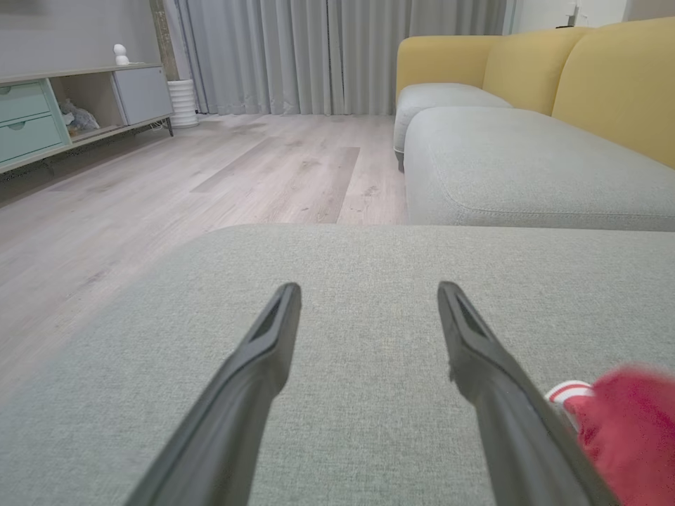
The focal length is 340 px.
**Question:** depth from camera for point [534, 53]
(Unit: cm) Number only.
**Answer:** 157.8

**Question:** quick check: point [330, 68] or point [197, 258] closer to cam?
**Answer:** point [197, 258]

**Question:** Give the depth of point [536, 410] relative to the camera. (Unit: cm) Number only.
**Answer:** 5.9

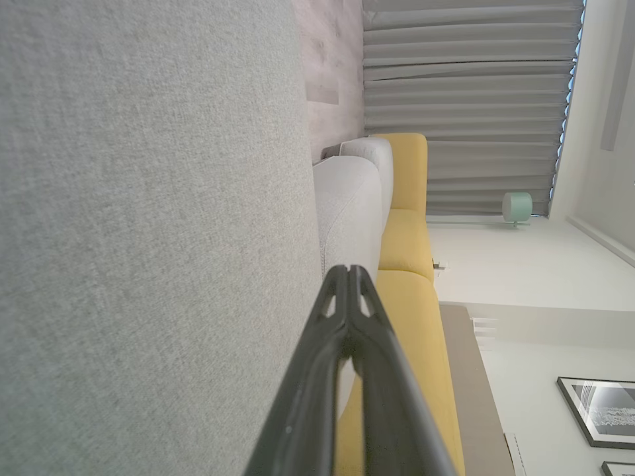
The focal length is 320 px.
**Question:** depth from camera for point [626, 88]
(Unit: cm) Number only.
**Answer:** 252.2

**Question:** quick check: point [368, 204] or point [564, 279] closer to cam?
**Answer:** point [368, 204]

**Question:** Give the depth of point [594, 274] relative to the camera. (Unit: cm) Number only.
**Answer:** 212.5

